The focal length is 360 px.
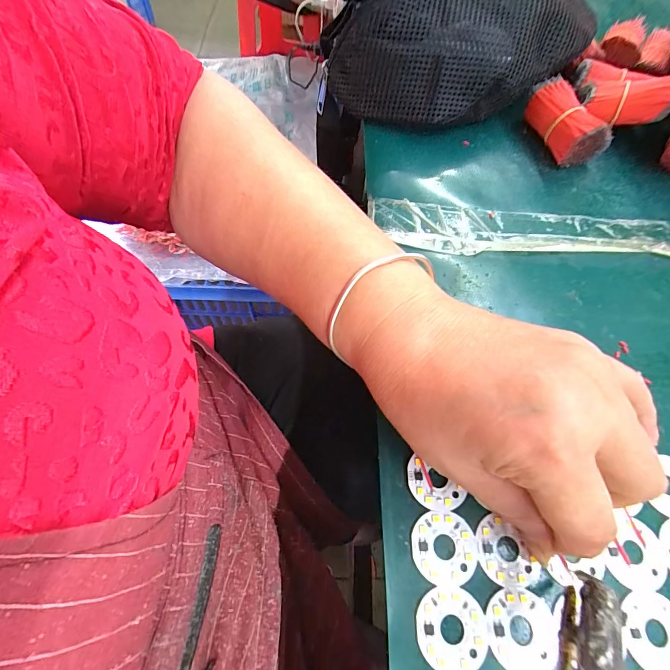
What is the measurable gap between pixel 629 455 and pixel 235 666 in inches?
8.91

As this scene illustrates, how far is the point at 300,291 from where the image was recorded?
0.185m

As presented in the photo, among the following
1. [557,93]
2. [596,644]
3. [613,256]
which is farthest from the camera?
[557,93]

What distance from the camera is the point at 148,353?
14.9 centimetres

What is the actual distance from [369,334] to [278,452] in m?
0.150

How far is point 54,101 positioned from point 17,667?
197 millimetres

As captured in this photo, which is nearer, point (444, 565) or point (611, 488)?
point (611, 488)

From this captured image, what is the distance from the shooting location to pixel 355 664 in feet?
0.820

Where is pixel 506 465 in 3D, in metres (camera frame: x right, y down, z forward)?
(0.062, 0.047, 0.128)

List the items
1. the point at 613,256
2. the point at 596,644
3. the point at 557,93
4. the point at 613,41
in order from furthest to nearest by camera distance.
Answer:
the point at 613,41 → the point at 557,93 → the point at 613,256 → the point at 596,644

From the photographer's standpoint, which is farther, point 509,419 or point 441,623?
point 441,623

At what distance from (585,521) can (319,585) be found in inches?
8.01

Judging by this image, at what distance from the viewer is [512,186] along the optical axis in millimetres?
285

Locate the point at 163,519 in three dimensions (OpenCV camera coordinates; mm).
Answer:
(-71, 77, 148)

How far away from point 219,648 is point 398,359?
0.631 feet

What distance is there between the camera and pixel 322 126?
373mm

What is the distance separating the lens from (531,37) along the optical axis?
0.923 feet

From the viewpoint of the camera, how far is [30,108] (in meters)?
0.140

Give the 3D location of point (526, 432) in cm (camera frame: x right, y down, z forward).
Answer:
(6.5, 3.3, 12.0)

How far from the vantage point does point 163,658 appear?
0.156 metres

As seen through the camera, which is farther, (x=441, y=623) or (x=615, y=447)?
(x=441, y=623)

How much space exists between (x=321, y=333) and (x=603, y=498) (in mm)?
132

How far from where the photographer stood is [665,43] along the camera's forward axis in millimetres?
332
